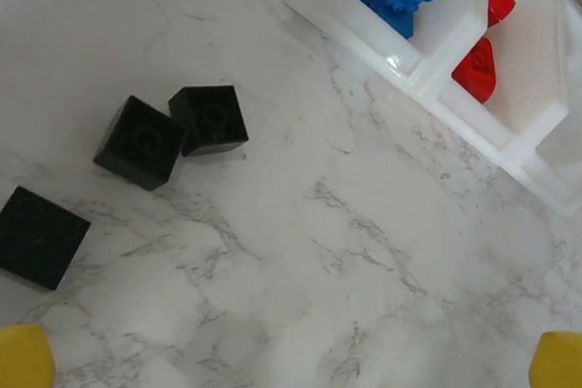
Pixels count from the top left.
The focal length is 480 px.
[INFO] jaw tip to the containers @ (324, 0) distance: 10.1 in
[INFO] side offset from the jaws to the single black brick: left 4.0 in
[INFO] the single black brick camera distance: 7.3 in
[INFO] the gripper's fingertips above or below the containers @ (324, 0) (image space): below
